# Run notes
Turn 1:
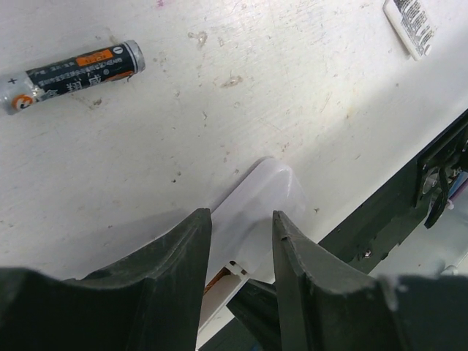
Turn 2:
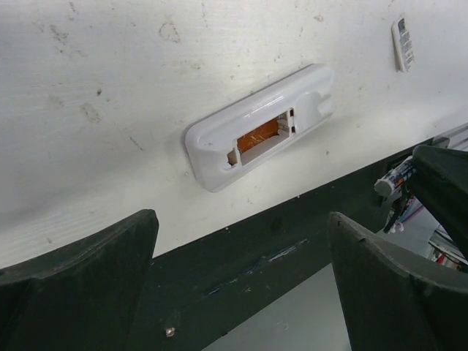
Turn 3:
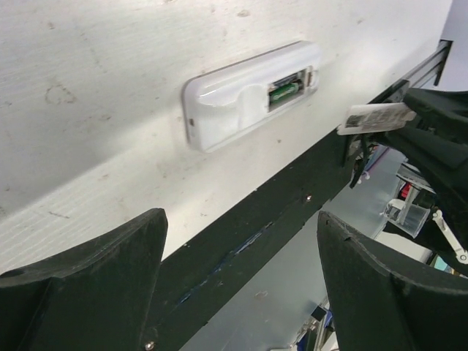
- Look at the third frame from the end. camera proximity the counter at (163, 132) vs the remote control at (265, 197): counter
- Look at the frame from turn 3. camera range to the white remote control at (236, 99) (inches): 8.0
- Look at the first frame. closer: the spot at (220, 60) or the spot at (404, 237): spot at (220, 60)
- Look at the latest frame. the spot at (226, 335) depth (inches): 15.9
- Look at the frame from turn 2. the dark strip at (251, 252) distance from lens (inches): 11.7
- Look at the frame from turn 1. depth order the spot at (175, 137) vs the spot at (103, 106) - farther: spot at (175, 137)
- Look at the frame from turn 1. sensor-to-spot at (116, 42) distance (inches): 4.2
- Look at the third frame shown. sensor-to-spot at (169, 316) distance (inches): 11.3
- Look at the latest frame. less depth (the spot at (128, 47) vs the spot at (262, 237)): spot at (128, 47)
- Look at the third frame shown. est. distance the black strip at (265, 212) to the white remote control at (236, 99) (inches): 6.6
